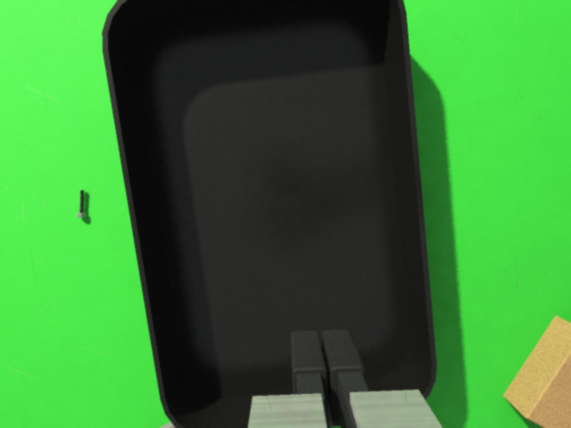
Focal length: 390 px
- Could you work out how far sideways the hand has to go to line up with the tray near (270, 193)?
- 2.3 centimeters to the left, more or less.
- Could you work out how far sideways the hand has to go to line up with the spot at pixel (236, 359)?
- 4.9 centimeters to the left, more or less.
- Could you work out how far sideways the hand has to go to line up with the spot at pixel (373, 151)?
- 5.0 centimeters to the right, more or less.
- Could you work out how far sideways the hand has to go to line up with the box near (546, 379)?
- 17.2 centimeters to the right, more or less.
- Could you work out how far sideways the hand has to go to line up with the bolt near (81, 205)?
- 15.8 centimeters to the left, more or less.
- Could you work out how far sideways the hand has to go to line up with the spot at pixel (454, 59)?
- 10.7 centimeters to the right, more or less.
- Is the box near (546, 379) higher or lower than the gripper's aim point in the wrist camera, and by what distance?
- A correction of 7.9 centimeters down.
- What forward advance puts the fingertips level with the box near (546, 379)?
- It's 13.1 centimeters.
